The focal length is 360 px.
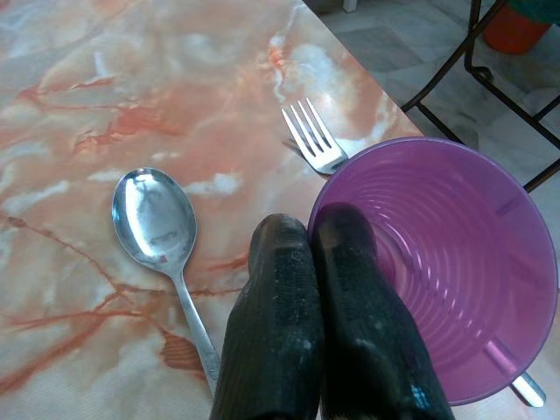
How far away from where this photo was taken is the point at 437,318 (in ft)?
0.45

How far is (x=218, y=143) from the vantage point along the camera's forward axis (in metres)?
0.23

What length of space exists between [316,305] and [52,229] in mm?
193

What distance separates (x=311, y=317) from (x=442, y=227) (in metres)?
0.10

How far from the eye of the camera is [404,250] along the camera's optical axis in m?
0.16

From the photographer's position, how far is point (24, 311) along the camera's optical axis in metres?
0.18

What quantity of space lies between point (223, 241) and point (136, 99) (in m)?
0.13

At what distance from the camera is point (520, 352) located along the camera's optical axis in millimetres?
100

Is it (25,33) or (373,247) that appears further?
(25,33)

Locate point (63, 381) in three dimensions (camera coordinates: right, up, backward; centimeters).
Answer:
(-10.0, -8.0, -16.3)

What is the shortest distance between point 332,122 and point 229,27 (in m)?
0.13

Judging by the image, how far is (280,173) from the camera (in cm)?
21.4

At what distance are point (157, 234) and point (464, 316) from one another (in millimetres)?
140

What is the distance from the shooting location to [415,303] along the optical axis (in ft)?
0.49

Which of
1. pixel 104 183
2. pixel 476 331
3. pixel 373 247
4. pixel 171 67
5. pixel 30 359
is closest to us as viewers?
pixel 373 247

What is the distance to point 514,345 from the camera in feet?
0.34

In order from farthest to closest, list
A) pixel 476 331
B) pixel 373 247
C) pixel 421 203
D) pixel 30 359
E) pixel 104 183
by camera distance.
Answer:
1. pixel 104 183
2. pixel 30 359
3. pixel 421 203
4. pixel 476 331
5. pixel 373 247

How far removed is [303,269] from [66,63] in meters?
0.29

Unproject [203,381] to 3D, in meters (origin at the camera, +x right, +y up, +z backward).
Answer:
(-0.035, -0.079, -0.161)

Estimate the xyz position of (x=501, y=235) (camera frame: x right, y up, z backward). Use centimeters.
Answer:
(7.3, -0.9, -11.5)

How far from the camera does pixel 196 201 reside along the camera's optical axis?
20.6 centimetres

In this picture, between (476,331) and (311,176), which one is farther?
(311,176)
